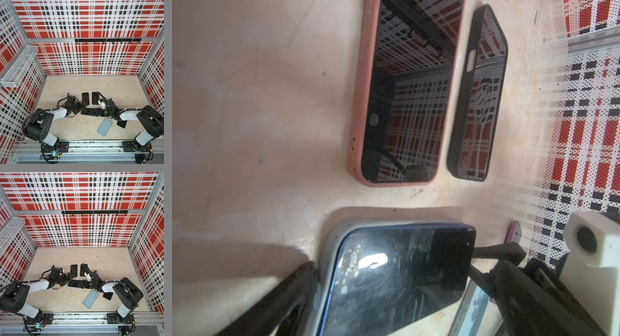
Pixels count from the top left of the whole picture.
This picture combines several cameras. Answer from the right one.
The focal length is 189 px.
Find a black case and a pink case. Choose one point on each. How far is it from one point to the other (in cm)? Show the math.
Black case: at (478, 96), depth: about 17.6 cm
Pink case: at (404, 96), depth: about 11.1 cm
Difference in the image plane: about 7.2 cm
Depth difference = 17.6 - 11.1 = 6.5 cm
Distance = sqrt(difference in the image plane^2 + depth difference^2) = sqrt(7.2^2 + 6.5^2) = 9.7 cm
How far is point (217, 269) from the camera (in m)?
0.07
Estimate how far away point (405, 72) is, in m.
0.11
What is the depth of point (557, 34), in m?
0.43
